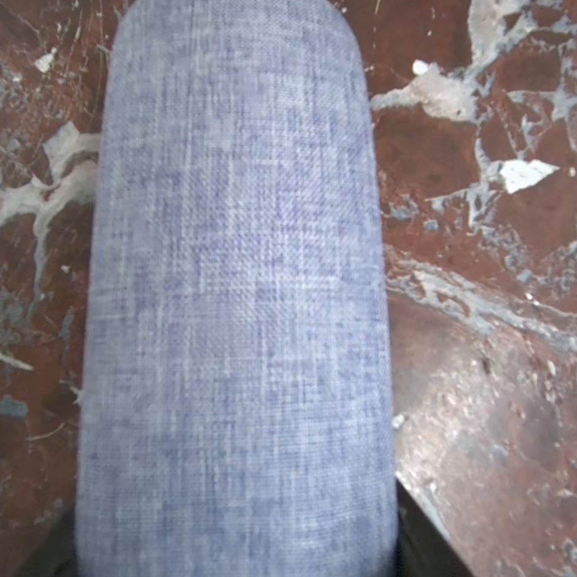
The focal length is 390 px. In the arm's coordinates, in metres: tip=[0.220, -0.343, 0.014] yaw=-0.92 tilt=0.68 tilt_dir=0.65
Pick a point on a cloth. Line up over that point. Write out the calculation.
Cloth: at (235, 524)
Where the gripper would land: (244, 498)
Offset right in the image ≈ -0.001 m
Offset up in the image ≈ 0.006 m, ignoring height (the point only appears below the landing spot because of the viewpoint)
Image right, in the arm's axes = (cos(yaw), sin(yaw)) = (cos(-0.92), sin(-0.92)) = (0.606, -0.796)
Image up, in the arm's axes = (-sin(yaw), cos(yaw)) = (0.796, 0.606)
Move = offset right × image right + offset up × image up = -0.001 × (0.606, -0.796) + 0.006 × (0.796, 0.606) = (0.004, 0.004) m
New position = tip + move = (0.220, -0.343) + (0.004, 0.004) = (0.224, -0.339) m
Distance to move = √(0.004² + 0.004²) = 0.006 m
Lined up already (within 0.02 m)? 0.006 < 0.02, so yes
